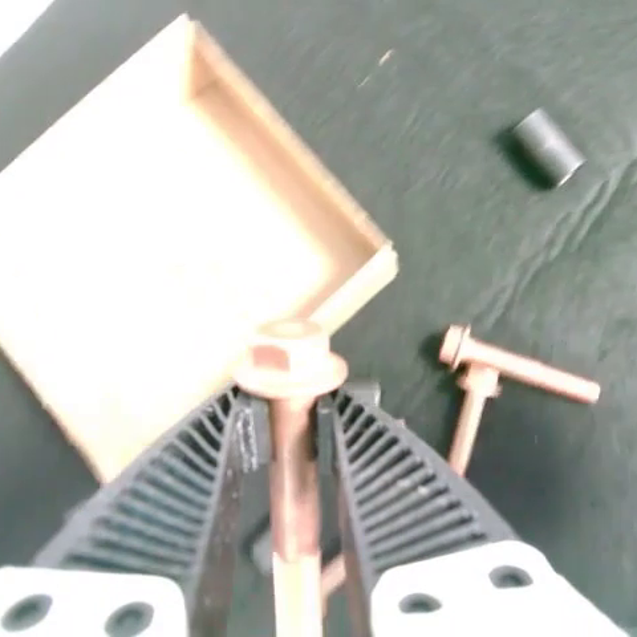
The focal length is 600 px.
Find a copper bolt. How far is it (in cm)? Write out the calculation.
Pixel: (458, 351)
Endpoints: (443, 342), (595, 382)
Size in pixels = sqrt((595 - 443)^2 + (382 - 342)^2) = 157 px
Real size ≈ 7.0 cm
Distance from the camera = focal length * real size / size in pixels = 600 * 7.0 / 157 = 26.8 cm
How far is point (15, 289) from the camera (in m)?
0.320
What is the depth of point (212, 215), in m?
0.313
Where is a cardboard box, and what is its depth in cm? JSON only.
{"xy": [170, 222], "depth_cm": 31.5}
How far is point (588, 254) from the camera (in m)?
0.283
